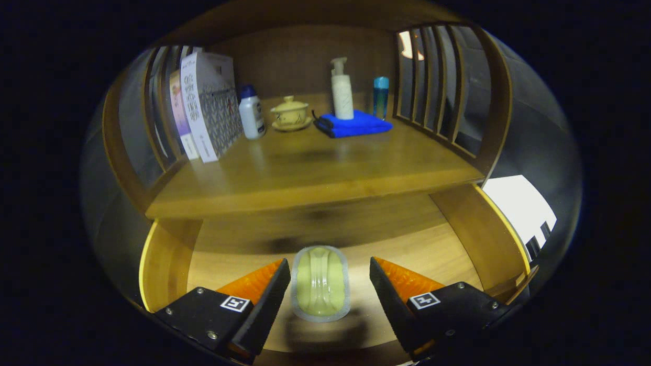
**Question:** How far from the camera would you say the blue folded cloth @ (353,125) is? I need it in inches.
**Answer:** 12 inches

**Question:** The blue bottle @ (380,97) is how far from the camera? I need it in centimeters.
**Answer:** 33 centimeters

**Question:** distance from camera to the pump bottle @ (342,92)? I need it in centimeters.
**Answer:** 33 centimeters

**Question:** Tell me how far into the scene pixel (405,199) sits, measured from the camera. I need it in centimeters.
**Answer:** 33 centimeters

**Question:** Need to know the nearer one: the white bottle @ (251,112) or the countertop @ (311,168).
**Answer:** the countertop

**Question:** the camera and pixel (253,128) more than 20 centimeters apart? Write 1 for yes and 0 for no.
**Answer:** 1

